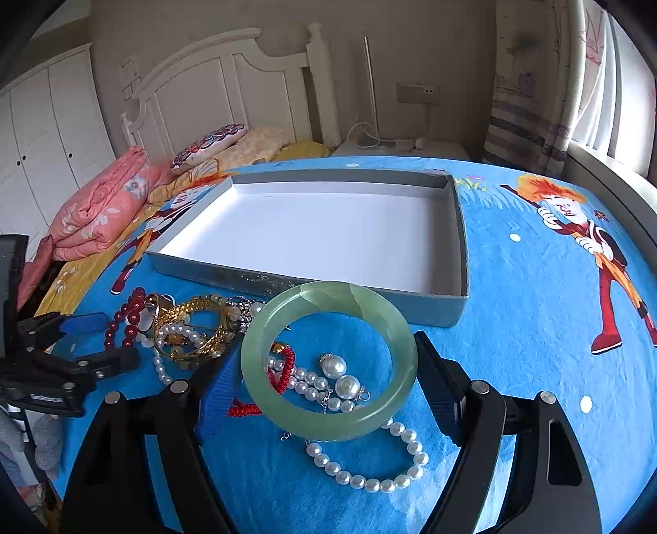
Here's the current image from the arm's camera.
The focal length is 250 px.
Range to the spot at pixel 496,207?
about 0.244 m
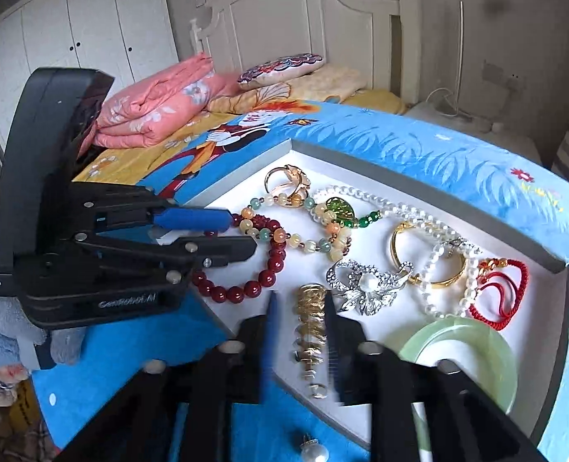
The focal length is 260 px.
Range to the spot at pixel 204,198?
about 0.218 m
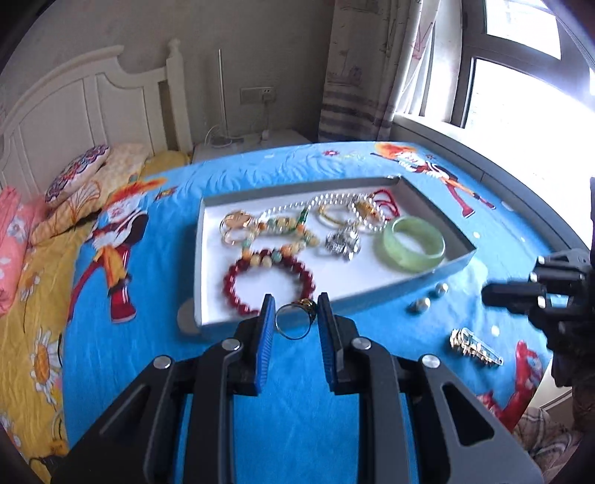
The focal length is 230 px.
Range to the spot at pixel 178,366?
about 0.072 m
